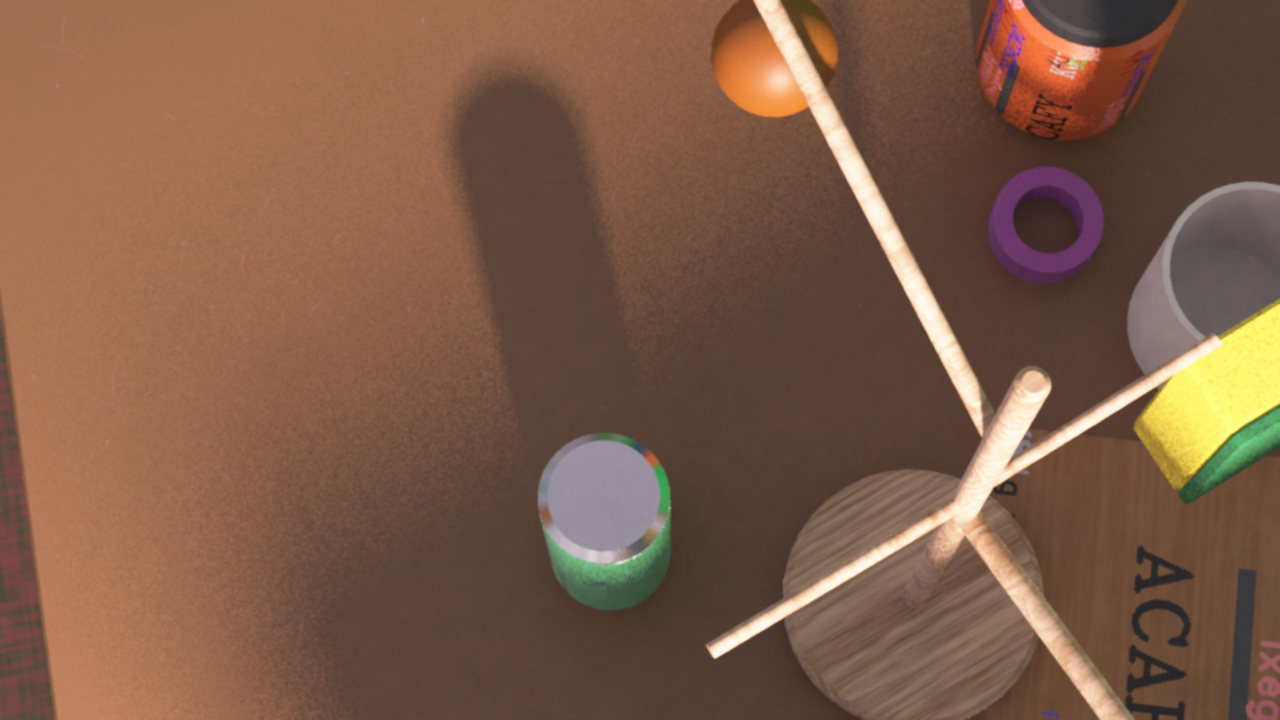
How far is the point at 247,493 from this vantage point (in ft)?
4.037

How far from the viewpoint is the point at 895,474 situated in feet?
3.982

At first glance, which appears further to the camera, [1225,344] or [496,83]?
[496,83]

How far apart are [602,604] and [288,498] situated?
0.498 ft

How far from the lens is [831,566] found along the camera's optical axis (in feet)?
3.948

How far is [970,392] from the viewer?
0.882 metres

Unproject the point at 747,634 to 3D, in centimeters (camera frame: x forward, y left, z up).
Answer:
(96.4, -3.8, -9.7)

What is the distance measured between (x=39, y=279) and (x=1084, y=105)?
1.573 ft

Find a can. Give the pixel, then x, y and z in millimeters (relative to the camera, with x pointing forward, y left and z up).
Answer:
(606,520), at (1090, 13, -64)

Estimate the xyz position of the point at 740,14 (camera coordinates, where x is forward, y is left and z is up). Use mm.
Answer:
(875, -32, 110)

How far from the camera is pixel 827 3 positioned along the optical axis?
1283 millimetres

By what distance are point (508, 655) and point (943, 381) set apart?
0.231 meters

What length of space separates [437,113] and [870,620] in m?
0.309

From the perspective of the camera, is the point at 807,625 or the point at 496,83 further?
the point at 496,83

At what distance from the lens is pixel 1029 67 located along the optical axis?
3.906 ft

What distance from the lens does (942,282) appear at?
1250 mm

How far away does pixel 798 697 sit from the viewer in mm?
1206

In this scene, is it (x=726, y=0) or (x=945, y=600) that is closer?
(x=945, y=600)
